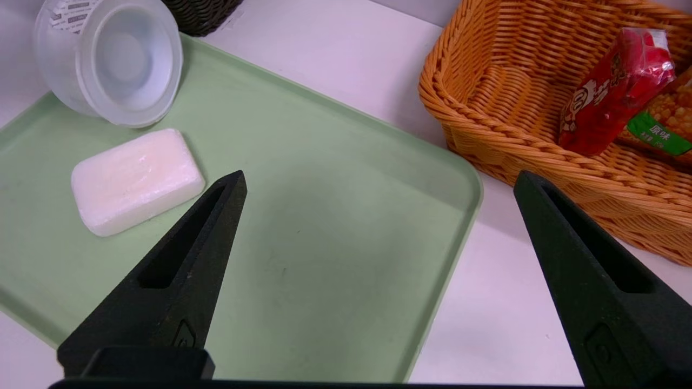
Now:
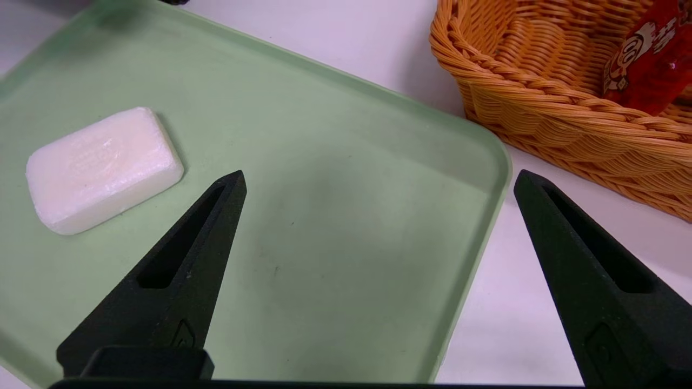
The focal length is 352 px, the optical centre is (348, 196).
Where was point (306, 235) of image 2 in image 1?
[310, 242]
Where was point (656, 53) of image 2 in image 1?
[595, 105]
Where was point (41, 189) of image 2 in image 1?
[85, 196]
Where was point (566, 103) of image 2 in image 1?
[522, 144]
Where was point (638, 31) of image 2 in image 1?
[584, 85]
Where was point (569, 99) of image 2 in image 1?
[524, 142]
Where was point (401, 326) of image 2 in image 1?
[388, 320]
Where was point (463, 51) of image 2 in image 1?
[444, 99]
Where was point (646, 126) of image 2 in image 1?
[581, 165]
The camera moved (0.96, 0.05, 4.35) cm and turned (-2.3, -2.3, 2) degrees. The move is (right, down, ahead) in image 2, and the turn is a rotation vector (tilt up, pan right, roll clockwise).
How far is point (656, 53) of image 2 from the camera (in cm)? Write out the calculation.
Match in image 1: (595, 105)
Lens distortion: small
With the camera's turn undone = (595, 105) rotated by (2.3, 2.3, -2) degrees = (616, 78)
Shift in x = 616 − 656 = -40 px
Pixels from centre = 616 − 348 = 268 px
Depth = (focal length × move right − pixels from centre × move ahead) / shift = (352 × 0.96 − 268 × 4.35) / (-40) = (337.92 − 1165.8) / (-40) = -827.88 / (-40) = 20.7 cm
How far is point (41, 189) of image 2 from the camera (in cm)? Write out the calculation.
Match in image 1: (85, 196)
Lens distortion: small
With the camera's turn undone = (85, 196) rotated by (2.3, 2.3, -2) degrees = (106, 191)
Shift in x = 106 − 41 = 65 px
Pixels from centre = 106 − 348 = -242 px
Depth = (focal length × move right − pixels from centre × move ahead) / shift = (352 × 0.96 − (-242) × 4.35) / 65 = (337.92 − (-1052.7)) / 65 = 1390.62 / 65 = 21.4 cm
